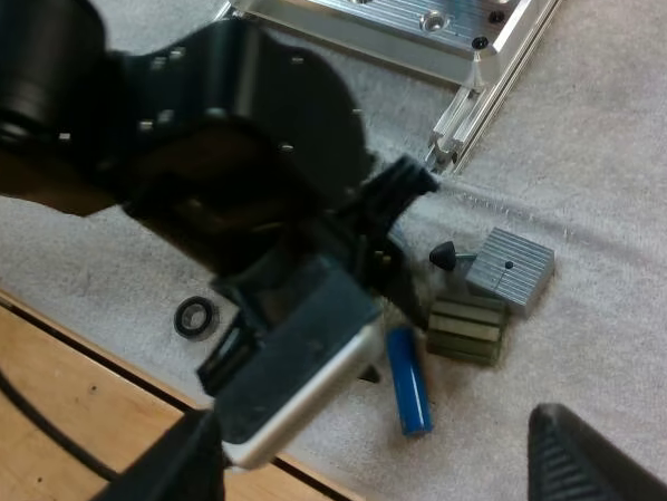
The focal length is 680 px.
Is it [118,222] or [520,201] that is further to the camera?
[118,222]

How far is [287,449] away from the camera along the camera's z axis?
0.43 m

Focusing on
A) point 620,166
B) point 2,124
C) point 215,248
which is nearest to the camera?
point 2,124

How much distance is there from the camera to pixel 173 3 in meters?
0.61

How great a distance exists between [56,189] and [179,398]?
0.809 ft

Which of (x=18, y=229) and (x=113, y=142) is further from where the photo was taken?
(x=18, y=229)

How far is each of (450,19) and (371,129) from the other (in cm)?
9.4

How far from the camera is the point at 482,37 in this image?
44.1 centimetres

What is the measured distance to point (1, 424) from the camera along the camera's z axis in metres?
0.49

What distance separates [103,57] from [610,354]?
0.32m

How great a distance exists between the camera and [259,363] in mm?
270

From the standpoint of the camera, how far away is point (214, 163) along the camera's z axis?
0.24 m

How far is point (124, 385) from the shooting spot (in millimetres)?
477

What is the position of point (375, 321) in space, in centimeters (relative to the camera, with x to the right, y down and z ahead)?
(1.6, 2.8, 26.5)

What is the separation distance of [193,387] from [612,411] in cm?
26.5

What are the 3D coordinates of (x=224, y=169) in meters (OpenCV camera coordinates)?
(-0.038, -0.029, 0.239)

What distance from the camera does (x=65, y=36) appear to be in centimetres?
22.7

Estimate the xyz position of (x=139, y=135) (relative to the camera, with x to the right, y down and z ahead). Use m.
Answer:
(-0.065, -0.039, 0.231)

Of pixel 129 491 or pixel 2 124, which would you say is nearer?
pixel 129 491

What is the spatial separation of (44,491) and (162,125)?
1.128 ft

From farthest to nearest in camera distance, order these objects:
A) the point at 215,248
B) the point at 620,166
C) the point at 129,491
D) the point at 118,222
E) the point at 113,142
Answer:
the point at 118,222 > the point at 620,166 > the point at 215,248 > the point at 113,142 > the point at 129,491

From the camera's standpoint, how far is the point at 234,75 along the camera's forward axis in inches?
8.59

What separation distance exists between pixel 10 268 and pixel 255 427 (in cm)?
36.9
